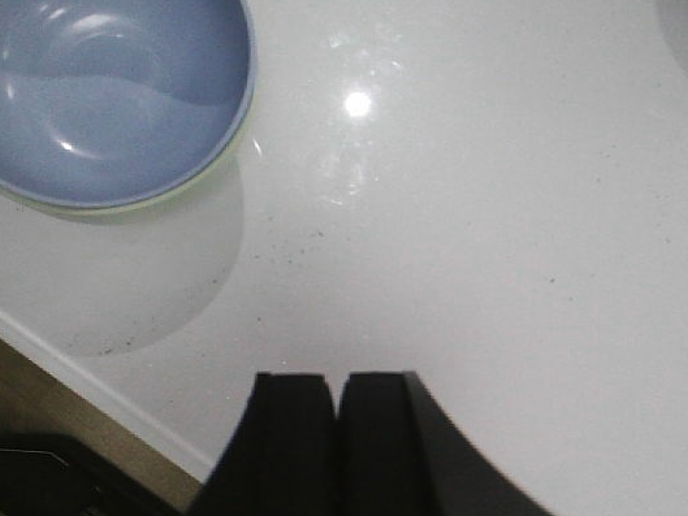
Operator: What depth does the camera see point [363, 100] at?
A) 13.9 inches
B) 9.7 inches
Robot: A
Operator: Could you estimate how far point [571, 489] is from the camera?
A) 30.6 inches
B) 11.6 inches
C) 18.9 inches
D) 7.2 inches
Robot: B
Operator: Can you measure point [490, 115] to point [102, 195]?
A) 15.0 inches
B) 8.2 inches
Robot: B
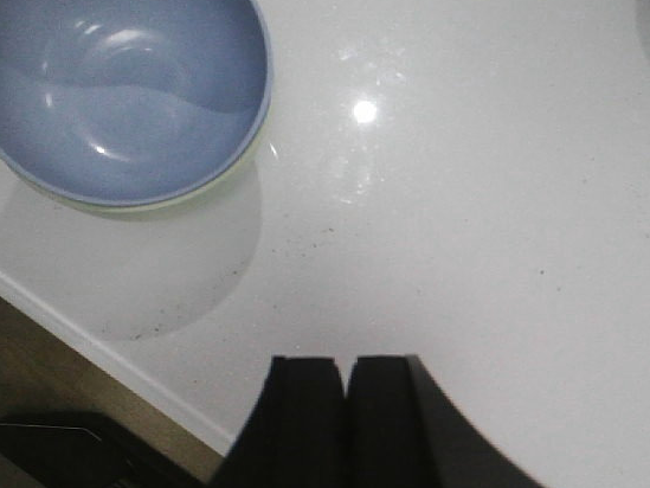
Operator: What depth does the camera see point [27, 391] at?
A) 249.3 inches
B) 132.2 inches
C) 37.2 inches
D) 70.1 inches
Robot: C
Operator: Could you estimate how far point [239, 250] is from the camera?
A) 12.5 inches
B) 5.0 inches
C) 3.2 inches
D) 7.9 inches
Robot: A
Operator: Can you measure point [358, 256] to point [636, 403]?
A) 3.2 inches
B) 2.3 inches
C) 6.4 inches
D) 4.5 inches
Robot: C
